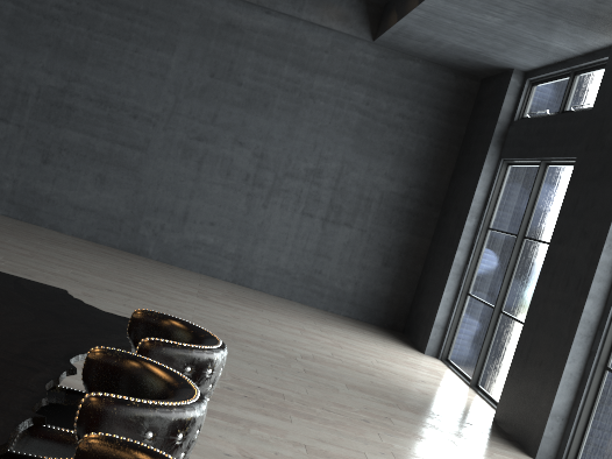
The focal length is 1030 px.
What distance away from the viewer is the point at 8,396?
2.42m

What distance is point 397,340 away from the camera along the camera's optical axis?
13.8m

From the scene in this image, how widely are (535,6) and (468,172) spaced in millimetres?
4502

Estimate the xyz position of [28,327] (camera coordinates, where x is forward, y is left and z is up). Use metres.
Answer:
(3.23, 0.87, -0.31)

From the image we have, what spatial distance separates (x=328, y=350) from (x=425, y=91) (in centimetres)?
505

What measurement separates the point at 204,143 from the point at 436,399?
5.91 m

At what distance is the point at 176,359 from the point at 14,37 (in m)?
12.4

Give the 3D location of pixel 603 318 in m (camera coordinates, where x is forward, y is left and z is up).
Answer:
(8.48, -2.45, -0.73)

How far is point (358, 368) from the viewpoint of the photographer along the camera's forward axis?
10.5 metres

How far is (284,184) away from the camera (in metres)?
14.6

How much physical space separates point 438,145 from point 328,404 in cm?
725

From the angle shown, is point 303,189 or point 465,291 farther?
point 303,189

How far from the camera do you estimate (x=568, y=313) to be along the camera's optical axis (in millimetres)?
8793

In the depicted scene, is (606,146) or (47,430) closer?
(47,430)

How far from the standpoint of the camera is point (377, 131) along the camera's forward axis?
14.7m

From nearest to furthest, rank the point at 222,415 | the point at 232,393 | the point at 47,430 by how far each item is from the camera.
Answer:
the point at 47,430, the point at 222,415, the point at 232,393

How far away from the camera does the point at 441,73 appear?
14.7m

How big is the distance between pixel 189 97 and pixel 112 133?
1.18m

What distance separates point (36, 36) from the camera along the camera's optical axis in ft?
46.7

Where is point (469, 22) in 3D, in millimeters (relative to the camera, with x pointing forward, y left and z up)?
(11175, -1764, 2228)

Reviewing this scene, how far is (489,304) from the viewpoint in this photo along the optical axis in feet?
39.5

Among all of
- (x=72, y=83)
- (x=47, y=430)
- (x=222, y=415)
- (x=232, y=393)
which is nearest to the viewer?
(x=47, y=430)

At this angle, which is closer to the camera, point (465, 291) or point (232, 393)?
point (232, 393)
